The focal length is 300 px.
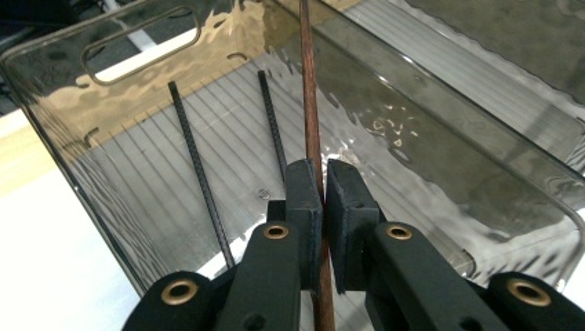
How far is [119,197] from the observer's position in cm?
20.1

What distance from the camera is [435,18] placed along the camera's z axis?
0.306 metres

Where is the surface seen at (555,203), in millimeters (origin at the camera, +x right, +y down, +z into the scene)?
(117, 17, 133)

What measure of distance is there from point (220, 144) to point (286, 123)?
5.4cm

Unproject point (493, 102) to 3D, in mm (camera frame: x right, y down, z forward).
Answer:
(176, -55, 260)

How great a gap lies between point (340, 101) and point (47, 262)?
21.2cm

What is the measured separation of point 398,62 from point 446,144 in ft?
0.188

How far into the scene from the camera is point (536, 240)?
0.146 m

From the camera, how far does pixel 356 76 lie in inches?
7.09

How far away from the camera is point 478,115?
0.521 feet

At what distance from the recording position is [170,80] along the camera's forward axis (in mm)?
244

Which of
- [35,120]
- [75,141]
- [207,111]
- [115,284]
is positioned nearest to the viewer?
[35,120]

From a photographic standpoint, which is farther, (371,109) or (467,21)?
(467,21)

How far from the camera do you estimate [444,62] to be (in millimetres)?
282

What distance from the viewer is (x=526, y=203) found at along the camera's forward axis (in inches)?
5.58

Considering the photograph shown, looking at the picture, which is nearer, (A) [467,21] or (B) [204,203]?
(B) [204,203]

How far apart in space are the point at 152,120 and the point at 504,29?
31.3cm

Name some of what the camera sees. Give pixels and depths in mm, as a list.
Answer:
- bin (429, 138): 165 mm
